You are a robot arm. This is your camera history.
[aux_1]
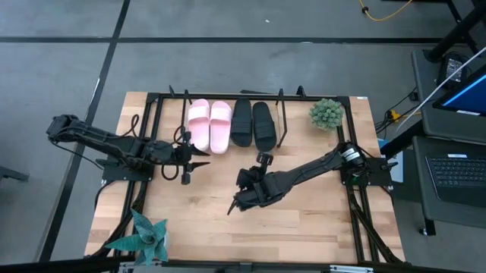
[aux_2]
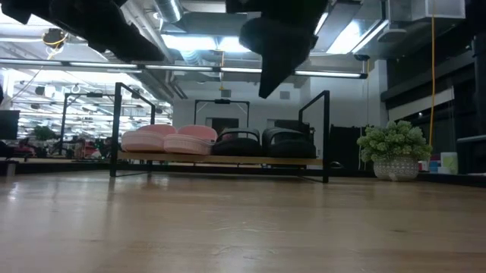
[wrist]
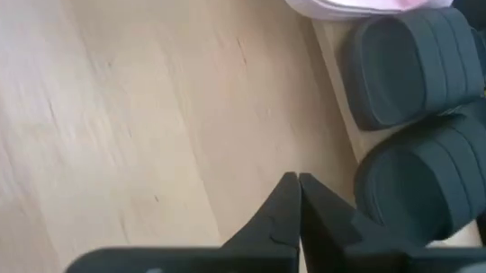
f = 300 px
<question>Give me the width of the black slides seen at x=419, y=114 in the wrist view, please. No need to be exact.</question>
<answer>That'd be about 9cm.</answer>
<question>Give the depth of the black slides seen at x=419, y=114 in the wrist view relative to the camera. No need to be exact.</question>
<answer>It's 24cm away.</answer>
